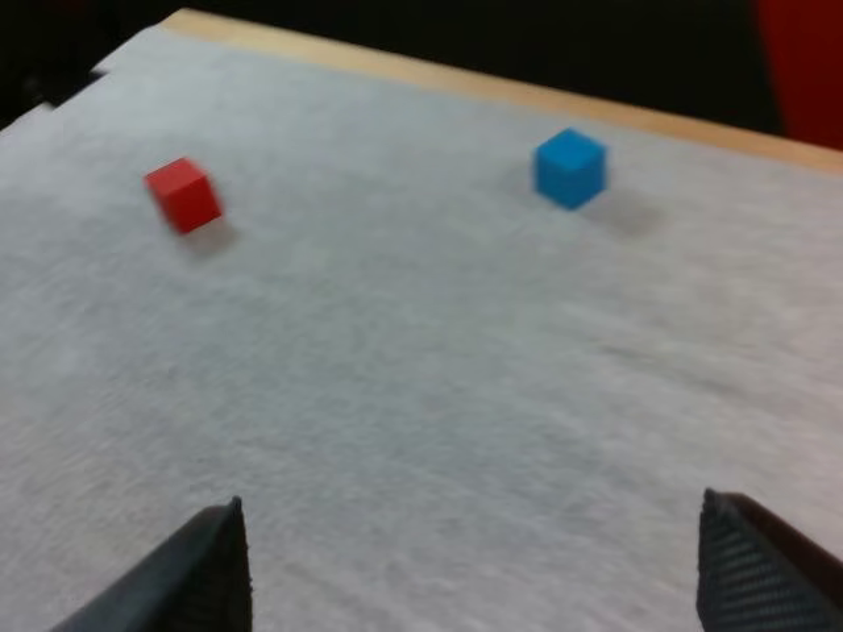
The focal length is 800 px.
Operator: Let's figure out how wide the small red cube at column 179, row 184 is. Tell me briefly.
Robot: 41 mm or so.
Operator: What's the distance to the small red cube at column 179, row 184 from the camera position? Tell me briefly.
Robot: Somewhere near 624 mm.
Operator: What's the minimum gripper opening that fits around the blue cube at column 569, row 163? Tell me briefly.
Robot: Looks like 62 mm.
